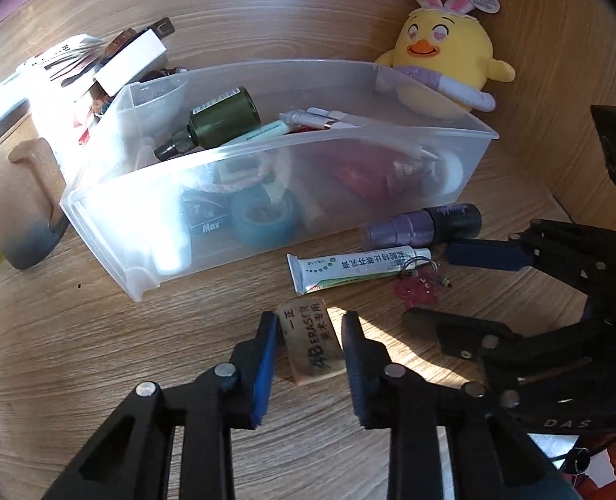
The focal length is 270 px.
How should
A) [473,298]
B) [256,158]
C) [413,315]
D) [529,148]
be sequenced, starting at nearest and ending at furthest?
1. [256,158]
2. [413,315]
3. [473,298]
4. [529,148]

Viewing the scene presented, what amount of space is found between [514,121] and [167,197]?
432 mm

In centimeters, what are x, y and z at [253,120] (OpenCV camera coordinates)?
(-4.4, -10.5, 19.6)

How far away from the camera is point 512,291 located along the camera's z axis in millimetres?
151

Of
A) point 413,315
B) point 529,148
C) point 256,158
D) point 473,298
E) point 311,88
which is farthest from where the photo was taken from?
point 529,148

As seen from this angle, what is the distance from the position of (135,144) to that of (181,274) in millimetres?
134

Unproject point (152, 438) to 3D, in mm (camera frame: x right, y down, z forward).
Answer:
(-41, 49, 47)

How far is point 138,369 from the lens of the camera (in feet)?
0.35

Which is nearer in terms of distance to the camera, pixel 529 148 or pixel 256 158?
pixel 256 158

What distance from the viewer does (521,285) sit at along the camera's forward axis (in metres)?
0.15

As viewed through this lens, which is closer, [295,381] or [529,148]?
[295,381]

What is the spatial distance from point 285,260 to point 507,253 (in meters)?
0.14

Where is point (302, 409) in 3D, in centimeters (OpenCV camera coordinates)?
(-0.3, 7.1, 10.5)

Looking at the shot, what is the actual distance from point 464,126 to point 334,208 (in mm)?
134

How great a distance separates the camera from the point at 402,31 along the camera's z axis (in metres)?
0.27

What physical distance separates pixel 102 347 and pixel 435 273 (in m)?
0.20

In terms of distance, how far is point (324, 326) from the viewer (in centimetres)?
12.0

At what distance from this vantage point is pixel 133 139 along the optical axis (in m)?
0.17

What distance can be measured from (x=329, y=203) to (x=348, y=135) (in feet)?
0.14

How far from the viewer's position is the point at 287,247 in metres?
0.16

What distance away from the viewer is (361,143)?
0.11 meters

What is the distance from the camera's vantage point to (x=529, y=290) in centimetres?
15.3

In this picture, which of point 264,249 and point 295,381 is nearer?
point 295,381
